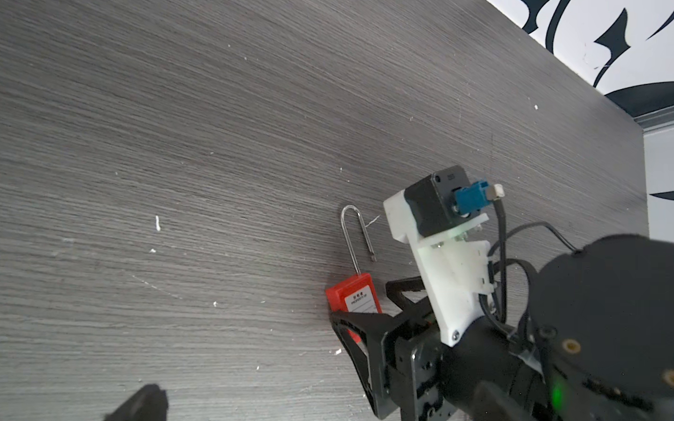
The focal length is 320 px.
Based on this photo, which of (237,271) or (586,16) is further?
(586,16)

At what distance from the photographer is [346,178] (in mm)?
306

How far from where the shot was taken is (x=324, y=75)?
30.9cm

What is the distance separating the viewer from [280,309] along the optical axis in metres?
0.25

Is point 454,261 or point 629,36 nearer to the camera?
point 454,261

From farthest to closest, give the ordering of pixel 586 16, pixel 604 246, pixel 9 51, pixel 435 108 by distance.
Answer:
pixel 586 16
pixel 435 108
pixel 9 51
pixel 604 246

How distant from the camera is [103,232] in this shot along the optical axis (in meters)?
0.20

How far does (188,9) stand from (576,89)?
63.4 centimetres

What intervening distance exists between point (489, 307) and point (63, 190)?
28.2 cm

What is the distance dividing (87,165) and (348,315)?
208 millimetres

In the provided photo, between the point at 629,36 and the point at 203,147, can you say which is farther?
the point at 629,36

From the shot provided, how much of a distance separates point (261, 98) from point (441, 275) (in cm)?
19.5

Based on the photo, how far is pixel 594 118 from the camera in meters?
0.61

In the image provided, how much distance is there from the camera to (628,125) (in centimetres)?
69.2

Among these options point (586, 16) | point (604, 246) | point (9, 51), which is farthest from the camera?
point (586, 16)

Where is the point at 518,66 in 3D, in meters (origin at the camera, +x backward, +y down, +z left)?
(-0.497, -0.198, -0.265)

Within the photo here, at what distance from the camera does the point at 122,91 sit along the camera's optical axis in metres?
0.21

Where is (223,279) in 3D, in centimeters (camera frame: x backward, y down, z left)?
(-23.3, 4.9, 8.6)

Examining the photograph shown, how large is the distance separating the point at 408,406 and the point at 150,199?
0.704 feet

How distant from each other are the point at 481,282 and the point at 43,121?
0.30m

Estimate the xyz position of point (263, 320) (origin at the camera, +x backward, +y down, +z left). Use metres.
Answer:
(-0.245, 0.082, 0.058)

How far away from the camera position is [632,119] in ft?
2.52

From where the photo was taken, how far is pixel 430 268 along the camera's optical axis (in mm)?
196
